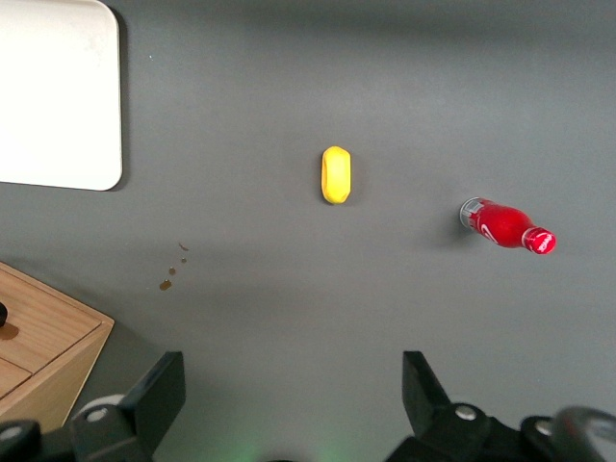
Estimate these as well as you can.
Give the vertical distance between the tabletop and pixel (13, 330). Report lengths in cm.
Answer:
11.1cm.
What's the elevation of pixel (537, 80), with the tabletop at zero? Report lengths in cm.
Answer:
0.0cm.
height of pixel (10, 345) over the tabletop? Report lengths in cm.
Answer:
13.1cm.
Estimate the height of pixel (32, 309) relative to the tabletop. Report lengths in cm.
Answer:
6.2cm.
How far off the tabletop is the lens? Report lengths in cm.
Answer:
56.9cm.
